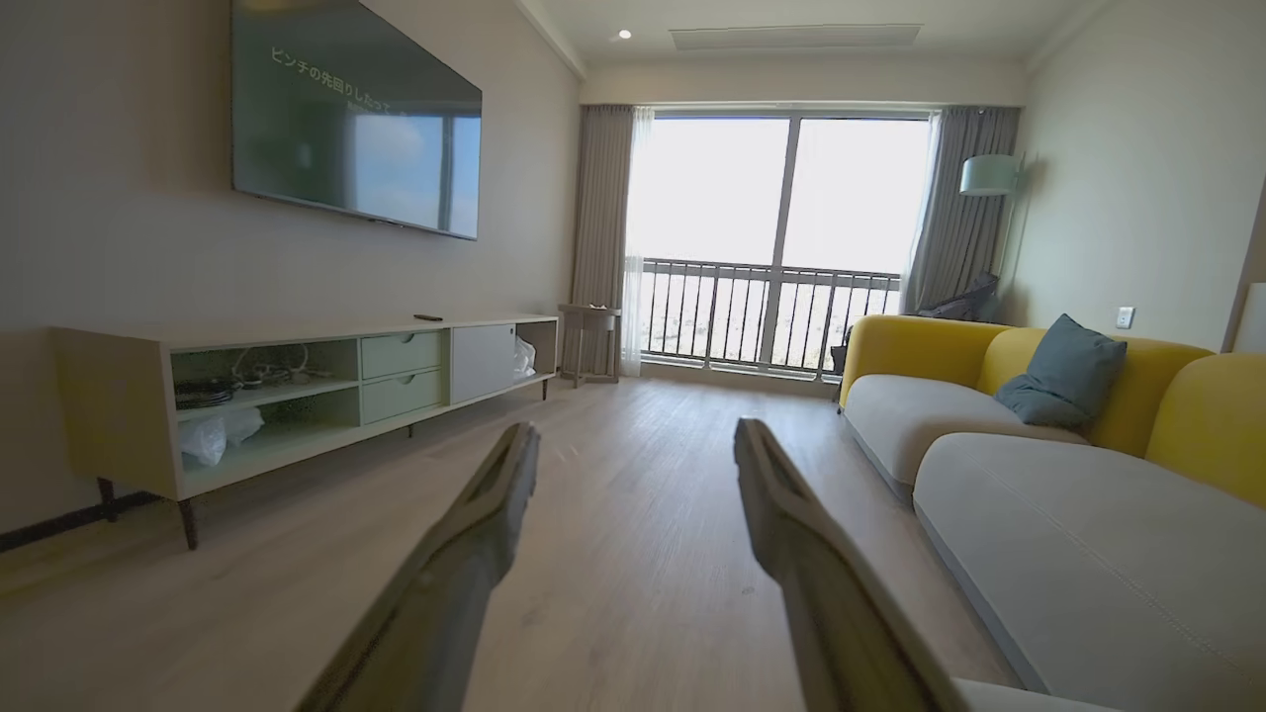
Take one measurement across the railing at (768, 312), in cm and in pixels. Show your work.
True size ≈ 74.4 cm
Opposite edges: (765, 368), (772, 266)
Size in the image = sqrt((772 - 765)^2 + (368 - 266)^2) = 102 px
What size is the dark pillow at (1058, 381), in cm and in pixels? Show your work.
True size ≈ 32.6 cm
Opposite edges: (1038, 425), (1084, 329)
Size in the image = sqrt((1084 - 1038)^2 + (425 - 329)^2) = 106 px
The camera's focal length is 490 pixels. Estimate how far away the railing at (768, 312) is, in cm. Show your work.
Depth = focal length * true size / size in the image = 490 * 74.4 / 102 = 357.4 cm
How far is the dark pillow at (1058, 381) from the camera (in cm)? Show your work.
Depth = focal length * true size / size in the image = 490 * 32.6 / 106 = 150.7 cm
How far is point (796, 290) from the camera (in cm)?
350.9
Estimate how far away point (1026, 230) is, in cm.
267.0
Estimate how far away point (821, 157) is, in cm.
341.2
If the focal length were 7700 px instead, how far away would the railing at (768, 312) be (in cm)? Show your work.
Depth = focal length * true size / size in the image = 7700 * 74.4 / 102 = 5616.5 cm
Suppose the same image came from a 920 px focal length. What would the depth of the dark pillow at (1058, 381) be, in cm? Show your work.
Depth = focal length * true size / size in the image = 920 * 32.6 / 106 = 282.9 cm
